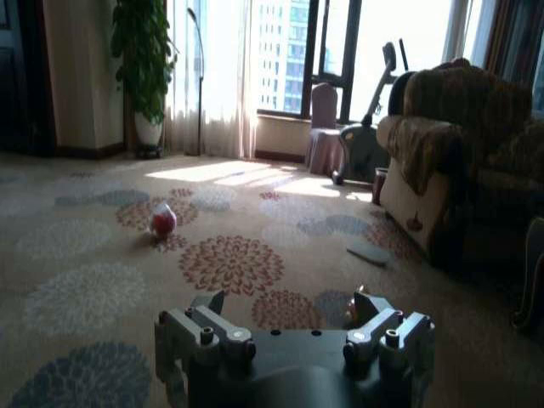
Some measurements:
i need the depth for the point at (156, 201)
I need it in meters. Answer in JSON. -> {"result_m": 2.188}
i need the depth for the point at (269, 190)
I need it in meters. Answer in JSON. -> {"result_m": 2.758}
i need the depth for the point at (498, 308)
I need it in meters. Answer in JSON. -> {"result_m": 1.423}
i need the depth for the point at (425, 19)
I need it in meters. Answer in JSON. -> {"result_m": 3.891}
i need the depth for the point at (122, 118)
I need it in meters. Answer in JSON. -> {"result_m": 3.601}
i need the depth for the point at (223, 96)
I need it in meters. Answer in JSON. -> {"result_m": 3.904}
